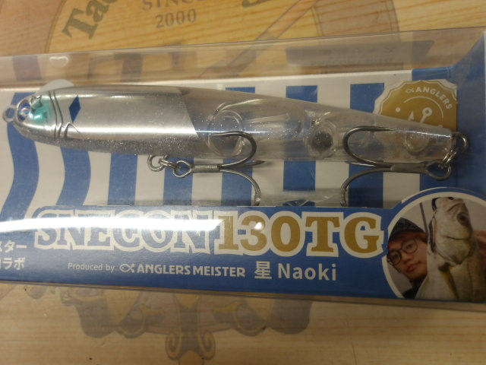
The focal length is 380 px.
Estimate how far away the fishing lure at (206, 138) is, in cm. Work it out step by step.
Opposite edges: (2, 112), (448, 176)
True size ≈ 12.9 cm
Size in pixels = sqrt((448 - 2)^2 + (176 - 112)^2) = 451 px
Depth = focal length * true size / size in pixels = 380 * 12.9 / 451 = 10.9 cm
